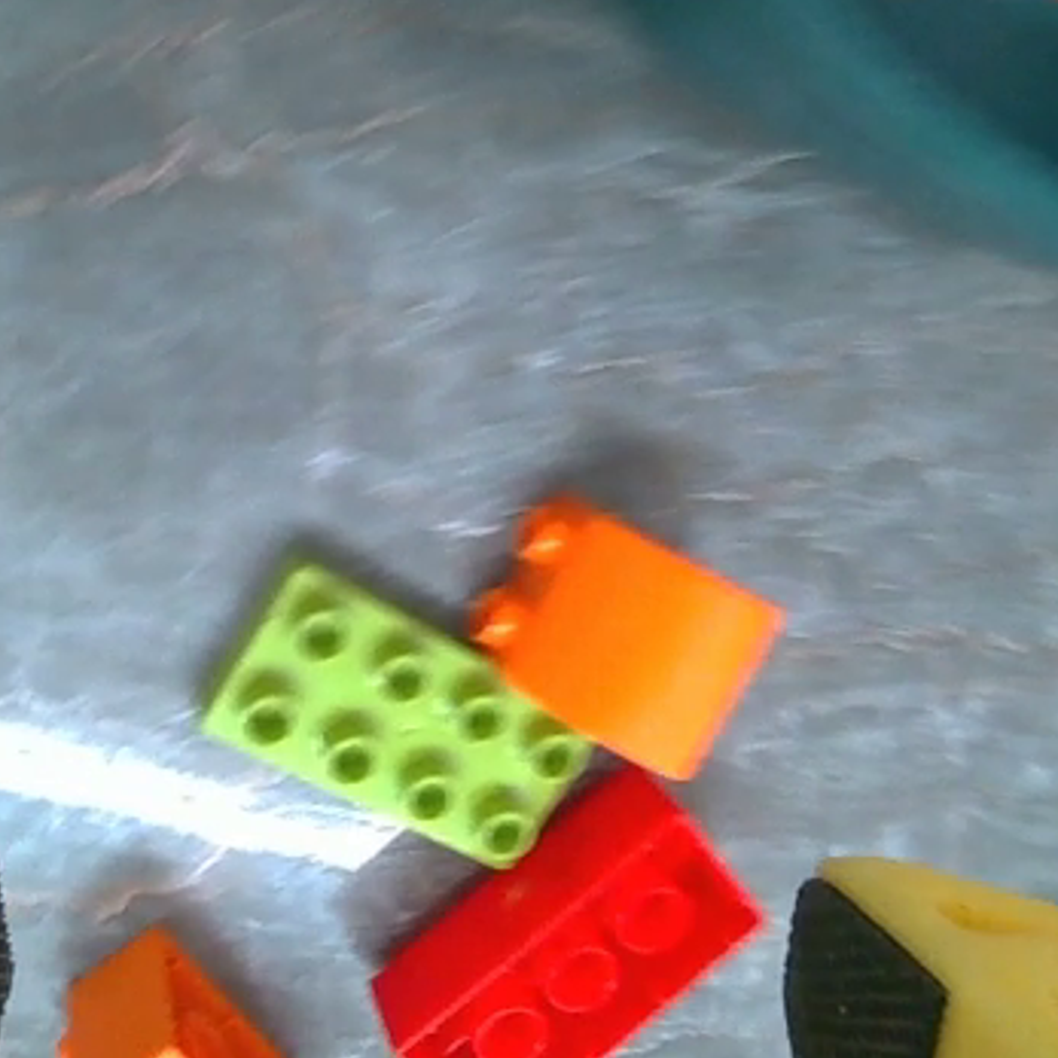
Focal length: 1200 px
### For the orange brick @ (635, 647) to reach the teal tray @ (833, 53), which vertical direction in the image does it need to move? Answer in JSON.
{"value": "up"}

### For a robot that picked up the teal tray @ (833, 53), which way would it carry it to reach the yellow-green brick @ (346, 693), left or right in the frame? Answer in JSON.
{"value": "left"}

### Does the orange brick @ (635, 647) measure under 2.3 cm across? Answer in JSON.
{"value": false}

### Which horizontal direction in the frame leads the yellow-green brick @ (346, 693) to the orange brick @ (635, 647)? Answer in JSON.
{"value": "right"}

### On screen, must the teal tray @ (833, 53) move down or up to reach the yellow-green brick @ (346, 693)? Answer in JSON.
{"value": "down"}

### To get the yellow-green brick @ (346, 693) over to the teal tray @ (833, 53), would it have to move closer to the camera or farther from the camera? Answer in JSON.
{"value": "closer"}

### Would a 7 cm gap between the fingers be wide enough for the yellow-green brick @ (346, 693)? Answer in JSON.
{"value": true}

